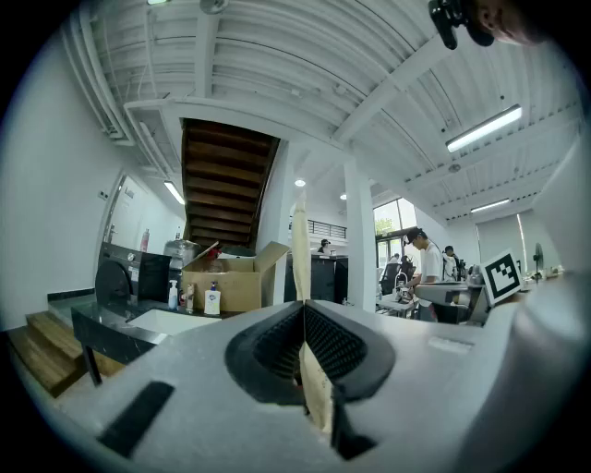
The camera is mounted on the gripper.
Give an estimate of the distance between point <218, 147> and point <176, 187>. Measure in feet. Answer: 6.0 ft
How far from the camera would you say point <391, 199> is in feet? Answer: 17.6 ft
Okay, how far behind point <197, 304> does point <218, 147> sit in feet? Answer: 2.7 ft
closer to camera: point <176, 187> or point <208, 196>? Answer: point <208, 196>
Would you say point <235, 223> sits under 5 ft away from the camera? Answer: no
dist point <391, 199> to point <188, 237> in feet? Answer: 23.3 ft
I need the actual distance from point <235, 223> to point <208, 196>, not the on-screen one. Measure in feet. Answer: 2.3 ft
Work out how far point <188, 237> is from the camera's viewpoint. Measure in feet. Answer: 7.5 ft
